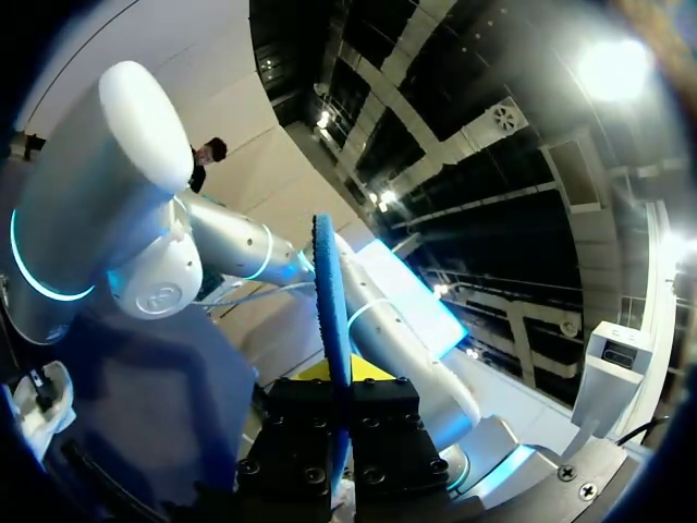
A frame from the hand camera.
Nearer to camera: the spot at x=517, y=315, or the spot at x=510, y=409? The spot at x=510, y=409.
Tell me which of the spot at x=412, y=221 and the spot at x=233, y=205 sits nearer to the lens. The spot at x=233, y=205.
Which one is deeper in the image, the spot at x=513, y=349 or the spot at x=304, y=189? The spot at x=513, y=349.
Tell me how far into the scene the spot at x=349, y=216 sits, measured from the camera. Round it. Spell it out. Seven feet.
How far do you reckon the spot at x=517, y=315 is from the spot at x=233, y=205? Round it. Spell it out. Twenty-two feet.
